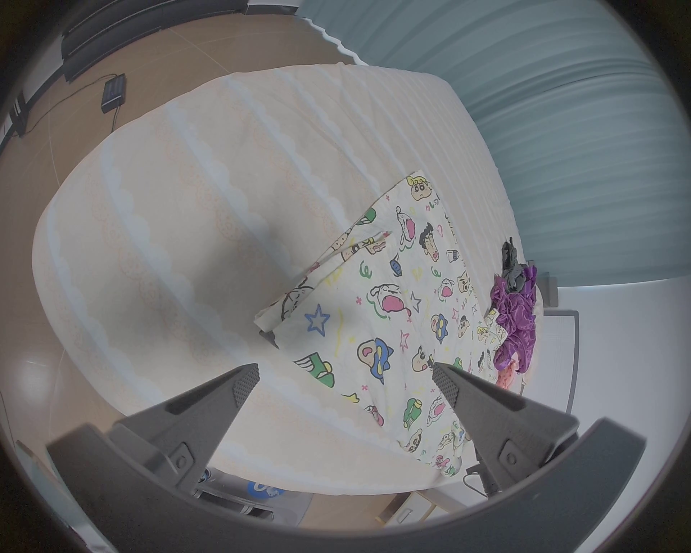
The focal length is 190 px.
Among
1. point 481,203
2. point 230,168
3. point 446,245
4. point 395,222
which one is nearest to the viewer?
point 230,168

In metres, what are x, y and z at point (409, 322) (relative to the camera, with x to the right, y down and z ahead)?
(0.084, 0.059, 0.229)

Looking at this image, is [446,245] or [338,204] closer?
[338,204]

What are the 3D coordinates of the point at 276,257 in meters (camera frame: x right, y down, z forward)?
(-0.058, -0.016, 0.154)

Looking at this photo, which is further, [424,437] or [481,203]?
[481,203]

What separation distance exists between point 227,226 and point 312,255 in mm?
78

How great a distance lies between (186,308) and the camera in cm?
11.1

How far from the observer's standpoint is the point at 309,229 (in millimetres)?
174

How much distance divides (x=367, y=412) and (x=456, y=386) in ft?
0.532

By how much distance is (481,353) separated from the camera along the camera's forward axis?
1.228 ft

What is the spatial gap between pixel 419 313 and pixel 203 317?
0.245m

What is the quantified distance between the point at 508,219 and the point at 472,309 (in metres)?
0.797

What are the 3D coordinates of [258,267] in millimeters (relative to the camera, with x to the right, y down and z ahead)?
(-70, -7, 145)

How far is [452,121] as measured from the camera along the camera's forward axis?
0.468 metres

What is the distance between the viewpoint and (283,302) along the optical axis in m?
0.135

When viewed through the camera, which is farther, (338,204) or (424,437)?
(424,437)

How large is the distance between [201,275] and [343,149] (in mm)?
207

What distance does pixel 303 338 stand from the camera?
14.3 centimetres

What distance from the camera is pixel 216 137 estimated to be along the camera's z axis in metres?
0.126

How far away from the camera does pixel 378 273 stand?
20.3cm

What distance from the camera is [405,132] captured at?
0.943 feet

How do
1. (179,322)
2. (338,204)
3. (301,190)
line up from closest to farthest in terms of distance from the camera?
(179,322) → (301,190) → (338,204)

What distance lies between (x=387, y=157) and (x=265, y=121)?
0.178 metres
